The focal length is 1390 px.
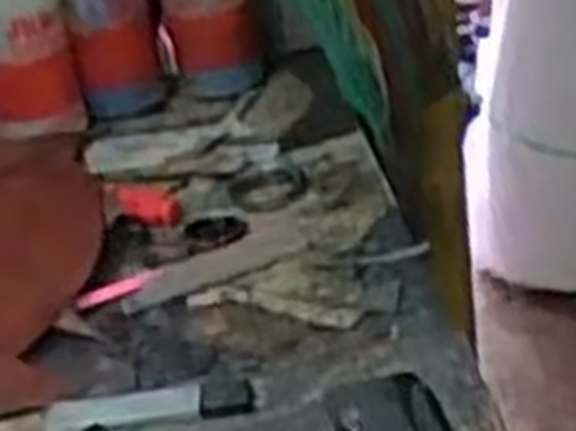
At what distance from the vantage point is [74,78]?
1.11 meters

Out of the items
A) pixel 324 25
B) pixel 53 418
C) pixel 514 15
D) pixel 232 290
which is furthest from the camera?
pixel 514 15

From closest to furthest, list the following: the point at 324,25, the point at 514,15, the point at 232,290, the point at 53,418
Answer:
the point at 53,418 < the point at 232,290 < the point at 324,25 < the point at 514,15

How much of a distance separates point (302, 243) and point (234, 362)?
137mm

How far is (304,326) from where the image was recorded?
0.85 meters

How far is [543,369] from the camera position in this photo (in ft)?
7.00

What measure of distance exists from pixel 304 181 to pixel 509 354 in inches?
49.58

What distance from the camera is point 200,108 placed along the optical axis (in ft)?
3.73

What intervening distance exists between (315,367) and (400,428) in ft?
0.29

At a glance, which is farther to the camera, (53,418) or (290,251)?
(290,251)

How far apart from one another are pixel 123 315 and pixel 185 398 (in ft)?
0.48

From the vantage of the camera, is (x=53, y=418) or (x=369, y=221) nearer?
(x=53, y=418)

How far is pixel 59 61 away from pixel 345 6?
224mm

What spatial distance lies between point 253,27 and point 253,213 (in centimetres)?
20.5

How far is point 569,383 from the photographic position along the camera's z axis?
207.6 cm

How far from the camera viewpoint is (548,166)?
2.16 m

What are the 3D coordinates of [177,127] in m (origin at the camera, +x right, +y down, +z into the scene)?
(-0.087, -0.070, 1.111)

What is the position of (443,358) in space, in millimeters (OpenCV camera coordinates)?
(87, 80, 778)

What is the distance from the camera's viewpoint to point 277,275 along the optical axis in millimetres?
906

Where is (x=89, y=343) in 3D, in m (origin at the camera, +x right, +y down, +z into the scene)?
(-0.122, 0.079, 0.871)

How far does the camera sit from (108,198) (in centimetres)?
98.9

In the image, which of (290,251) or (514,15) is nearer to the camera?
(290,251)

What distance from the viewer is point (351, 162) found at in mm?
1004
